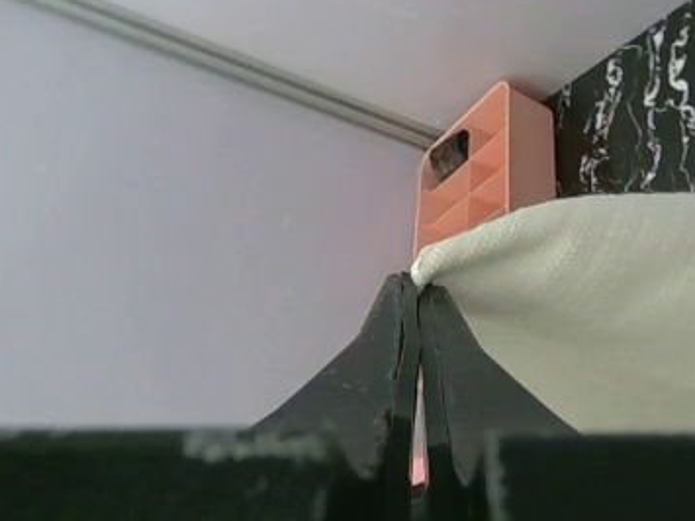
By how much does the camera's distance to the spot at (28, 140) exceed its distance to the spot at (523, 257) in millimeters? 780
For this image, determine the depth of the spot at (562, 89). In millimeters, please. 993
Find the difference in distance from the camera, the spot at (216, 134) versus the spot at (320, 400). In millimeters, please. 939
